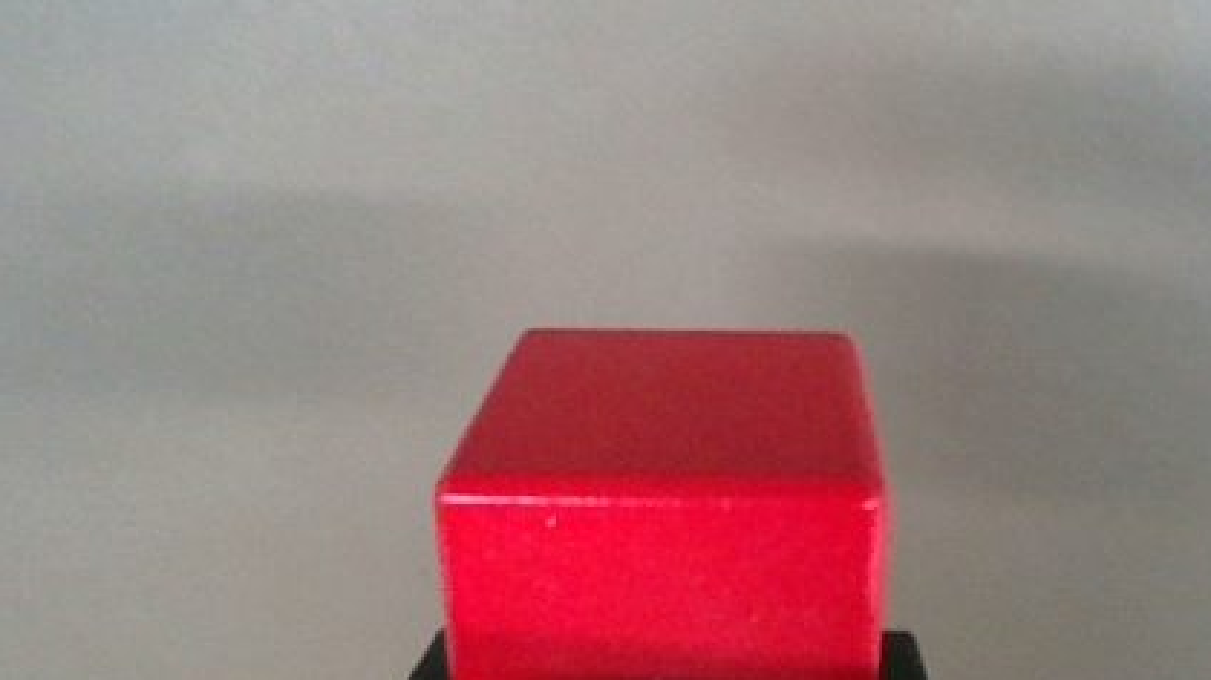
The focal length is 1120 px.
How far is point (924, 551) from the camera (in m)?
0.347
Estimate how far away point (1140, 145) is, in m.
0.312
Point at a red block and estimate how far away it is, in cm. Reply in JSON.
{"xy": [661, 508], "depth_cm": 12.1}
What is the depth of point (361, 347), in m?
0.327
